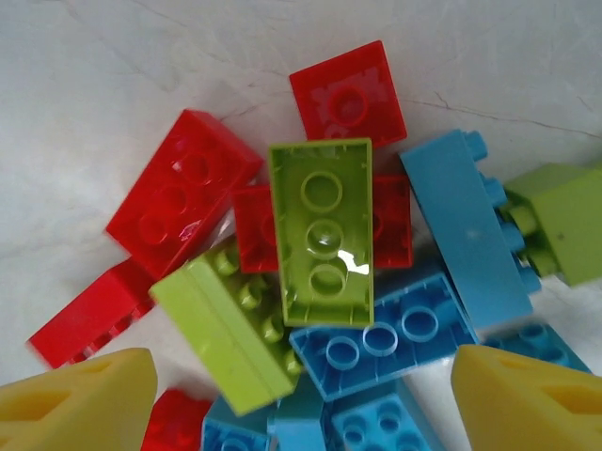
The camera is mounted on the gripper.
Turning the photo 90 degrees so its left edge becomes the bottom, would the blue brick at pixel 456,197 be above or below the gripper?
above
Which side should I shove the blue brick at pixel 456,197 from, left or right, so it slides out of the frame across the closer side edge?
left
